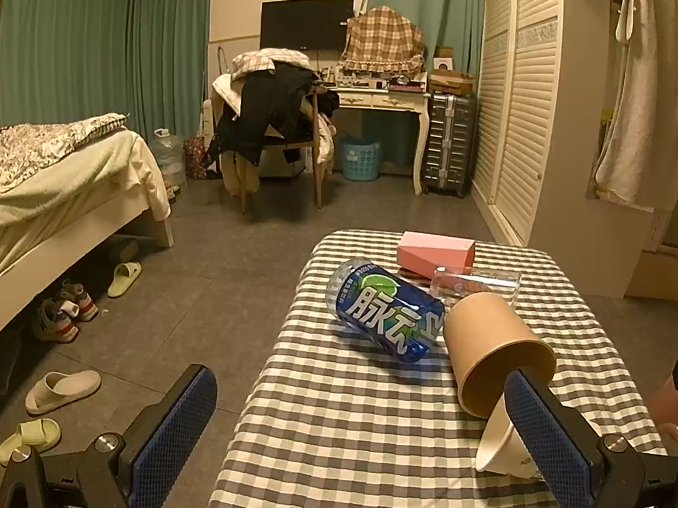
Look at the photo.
Turn this picture upside down. Is the white paper cup at (501, 451) then on the right or left of the blue drink bottle at (374, 301)?
Left.
To touch the blue drink bottle at (374, 301) and then the white paper cup at (501, 451), should the gripper travel to the left or right?
Right.
